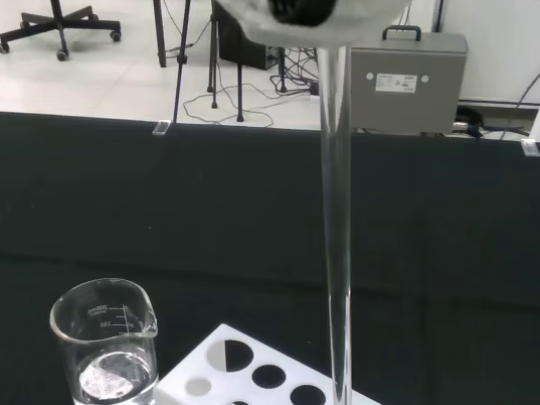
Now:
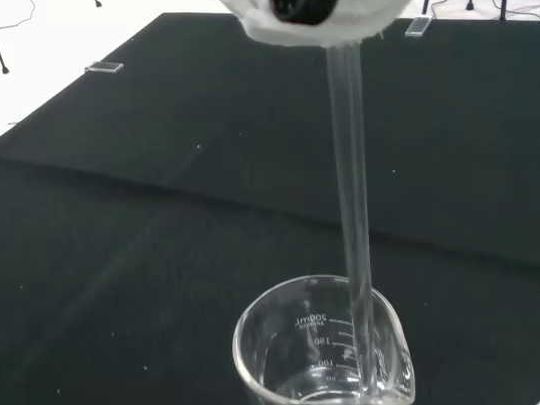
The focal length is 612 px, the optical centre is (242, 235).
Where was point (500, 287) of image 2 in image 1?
[216, 292]
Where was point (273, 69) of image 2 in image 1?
[52, 157]
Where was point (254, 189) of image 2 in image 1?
[47, 246]
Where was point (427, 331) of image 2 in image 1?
[174, 323]
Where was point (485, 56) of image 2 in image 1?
[207, 150]
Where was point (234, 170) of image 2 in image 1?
[29, 233]
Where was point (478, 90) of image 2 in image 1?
[203, 172]
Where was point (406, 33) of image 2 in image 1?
[153, 132]
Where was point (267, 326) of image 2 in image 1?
[70, 314]
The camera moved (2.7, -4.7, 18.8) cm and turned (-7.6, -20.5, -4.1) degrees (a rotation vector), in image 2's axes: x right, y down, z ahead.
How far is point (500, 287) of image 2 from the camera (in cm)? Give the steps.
Match in image 1: (216, 292)
Lens distortion: small
Without the rotation = (216, 292) rotated by (7.6, 20.5, 4.1) degrees = (440, 217)
Parallax in y = 217 - 287 = -70 px
Pixels from centre = 217 - 235 = -18 px
Depth = (focal length · move down - pixels from centre · move ahead) / parallax = (612 · (-4.7) - (-18) · 18.8) / (-70) = (-2876.4 - (-338.4)) / (-70) = -2538 / (-70) = 36.3 cm
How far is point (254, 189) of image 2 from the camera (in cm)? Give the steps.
Match in image 1: (47, 246)
Lens distortion: small
Without the rotation = (47, 246) rotated by (7.6, 20.5, 4.1) degrees = (274, 159)
Parallax in y = 159 - 189 = -30 px
Pixels from centre = 159 - 235 = -76 px
Depth = (focal length · move down - pixels from centre · move ahead) / parallax = (612 · (-4.7) - (-76) · 18.8) / (-30) = (-2876.4 - (-1428.8)) / (-30) = -1447.6 / (-30) = 48.3 cm
